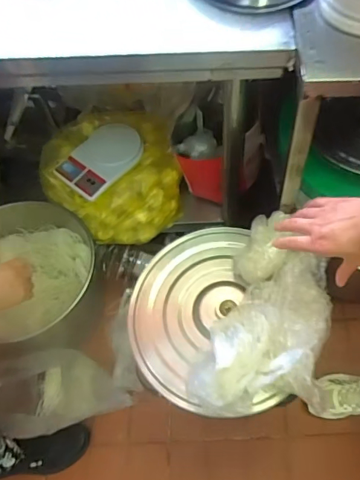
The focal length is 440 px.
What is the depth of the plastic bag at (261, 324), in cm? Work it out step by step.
Opposite edges: (283, 215), (207, 412)
Real size ≈ 37.4 cm
Size in the image = √((283 − 207)² + (412 − 215)²) = 211 px
Distance from the camera = focal length × real size ÷ size in the image = 440 × 37.4 ÷ 211 = 78.0 cm
